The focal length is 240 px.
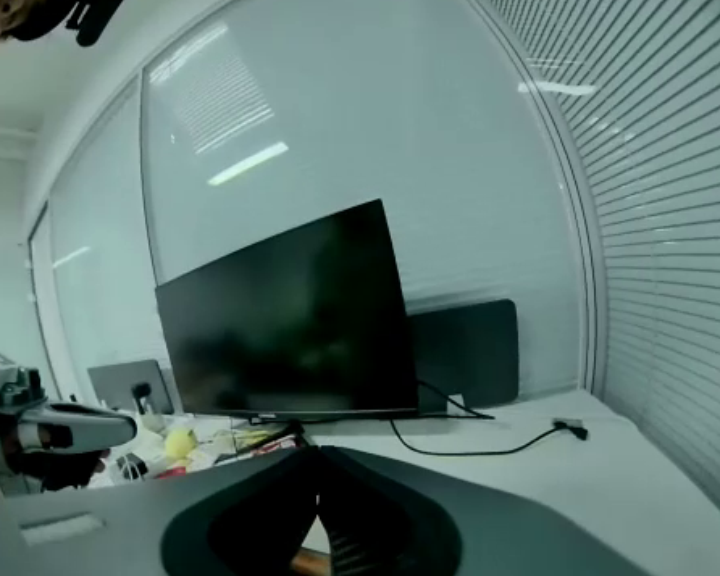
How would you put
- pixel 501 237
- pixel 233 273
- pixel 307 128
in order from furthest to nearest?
pixel 307 128
pixel 501 237
pixel 233 273

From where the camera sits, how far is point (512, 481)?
266 millimetres

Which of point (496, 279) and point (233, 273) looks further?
point (496, 279)

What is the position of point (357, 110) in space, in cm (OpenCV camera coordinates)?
(0.4, -42.2, 53.5)

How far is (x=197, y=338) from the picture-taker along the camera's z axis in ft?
1.519

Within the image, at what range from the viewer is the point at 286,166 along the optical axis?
1.876 feet

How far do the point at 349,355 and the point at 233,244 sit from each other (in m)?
0.456

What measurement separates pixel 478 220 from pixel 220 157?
0.682m

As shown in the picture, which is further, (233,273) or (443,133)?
(443,133)

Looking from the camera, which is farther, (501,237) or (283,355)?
(501,237)

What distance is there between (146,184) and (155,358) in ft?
2.110

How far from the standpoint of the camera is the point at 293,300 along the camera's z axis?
0.408 metres

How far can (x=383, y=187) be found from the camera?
53.4 cm

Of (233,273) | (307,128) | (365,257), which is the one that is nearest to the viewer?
(365,257)

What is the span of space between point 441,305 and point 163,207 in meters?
0.880

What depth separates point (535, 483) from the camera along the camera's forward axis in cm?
25.0

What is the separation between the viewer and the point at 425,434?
434 millimetres

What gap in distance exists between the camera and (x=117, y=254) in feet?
2.317

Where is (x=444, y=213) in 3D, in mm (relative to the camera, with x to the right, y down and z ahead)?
(179, -159, 515)

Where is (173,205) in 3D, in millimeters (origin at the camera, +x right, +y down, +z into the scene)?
(-578, -288, 646)

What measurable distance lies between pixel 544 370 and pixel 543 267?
9.00 inches

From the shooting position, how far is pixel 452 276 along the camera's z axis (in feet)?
1.692

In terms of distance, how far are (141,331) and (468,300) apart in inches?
42.07
